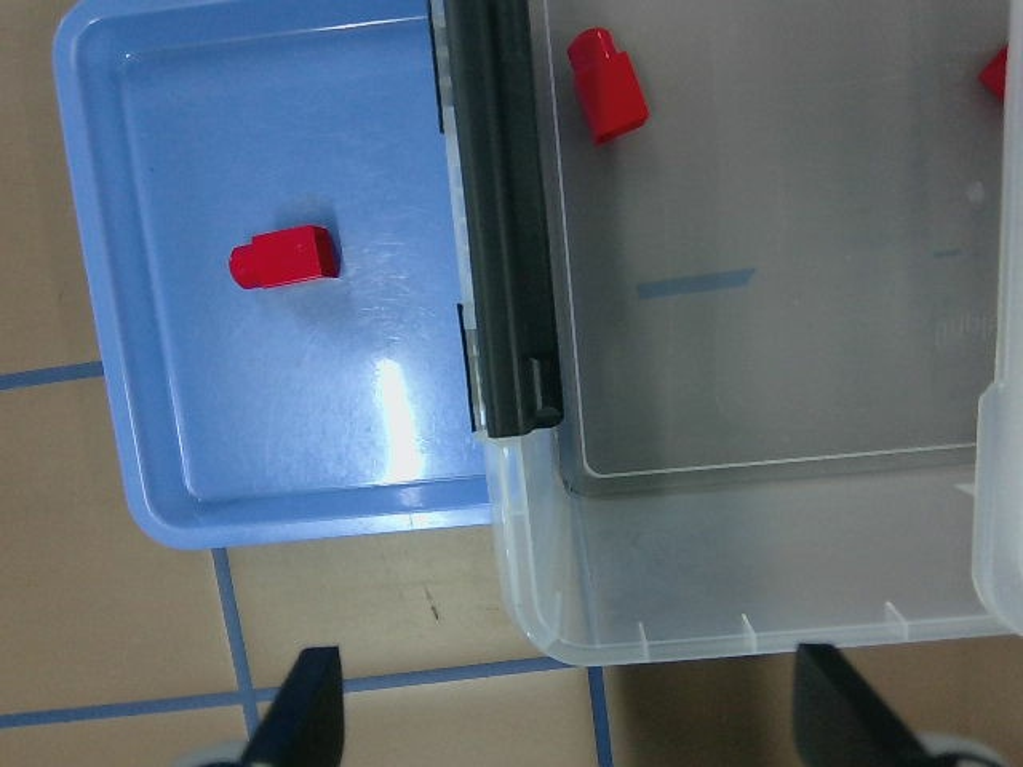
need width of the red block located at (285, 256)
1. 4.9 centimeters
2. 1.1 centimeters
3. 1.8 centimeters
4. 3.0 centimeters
4

